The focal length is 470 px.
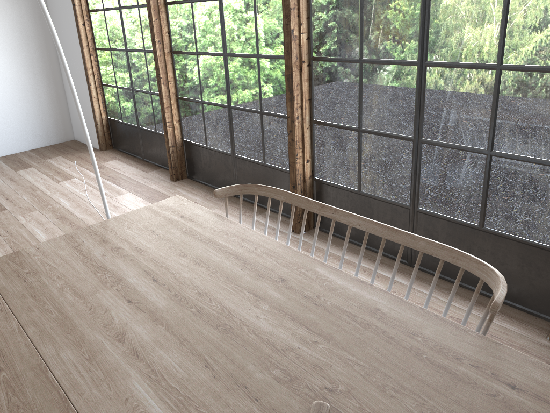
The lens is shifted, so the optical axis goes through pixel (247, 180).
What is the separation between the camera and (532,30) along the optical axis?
2139mm

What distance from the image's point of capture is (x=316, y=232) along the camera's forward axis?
6.84 feet

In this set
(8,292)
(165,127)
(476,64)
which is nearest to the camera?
(8,292)

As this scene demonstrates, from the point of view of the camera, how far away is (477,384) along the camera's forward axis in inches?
44.9

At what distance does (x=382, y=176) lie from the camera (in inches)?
118

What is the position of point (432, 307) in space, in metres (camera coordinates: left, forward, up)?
(-1.03, 2.63, -0.70)

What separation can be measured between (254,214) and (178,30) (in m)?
2.57

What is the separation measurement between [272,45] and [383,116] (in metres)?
1.04

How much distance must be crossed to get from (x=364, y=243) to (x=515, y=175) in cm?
103

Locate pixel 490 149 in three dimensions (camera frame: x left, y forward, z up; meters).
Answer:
(-1.24, 2.43, 0.16)

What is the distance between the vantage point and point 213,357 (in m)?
1.30

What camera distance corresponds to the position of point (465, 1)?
7.63 ft

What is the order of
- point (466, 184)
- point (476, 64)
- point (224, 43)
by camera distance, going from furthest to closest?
point (224, 43) > point (466, 184) > point (476, 64)

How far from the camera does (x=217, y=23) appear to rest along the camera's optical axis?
3852mm

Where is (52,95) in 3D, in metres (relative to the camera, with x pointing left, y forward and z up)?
(2.68, 6.53, 1.17)

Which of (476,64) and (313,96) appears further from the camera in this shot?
(313,96)

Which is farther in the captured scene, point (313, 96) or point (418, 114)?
point (313, 96)

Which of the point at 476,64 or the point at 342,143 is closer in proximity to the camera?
the point at 476,64

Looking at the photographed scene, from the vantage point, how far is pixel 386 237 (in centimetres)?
182

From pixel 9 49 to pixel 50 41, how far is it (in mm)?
530

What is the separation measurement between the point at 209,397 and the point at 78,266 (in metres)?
0.89

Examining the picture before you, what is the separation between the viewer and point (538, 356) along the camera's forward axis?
2228 mm

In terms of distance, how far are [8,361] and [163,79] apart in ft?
11.5
